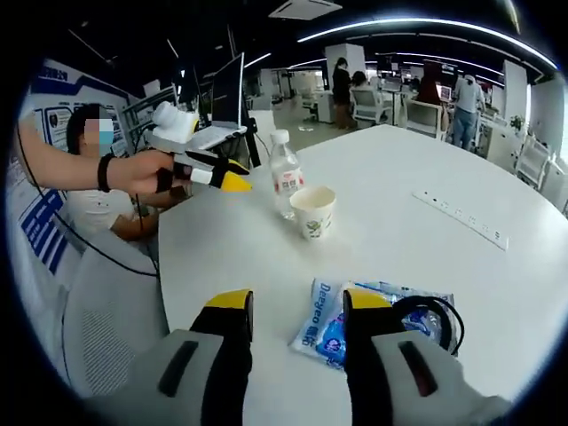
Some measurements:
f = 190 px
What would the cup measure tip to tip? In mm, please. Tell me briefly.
Estimated 90 mm.
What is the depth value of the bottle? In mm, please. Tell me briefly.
316 mm or so.
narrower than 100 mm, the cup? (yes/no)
yes
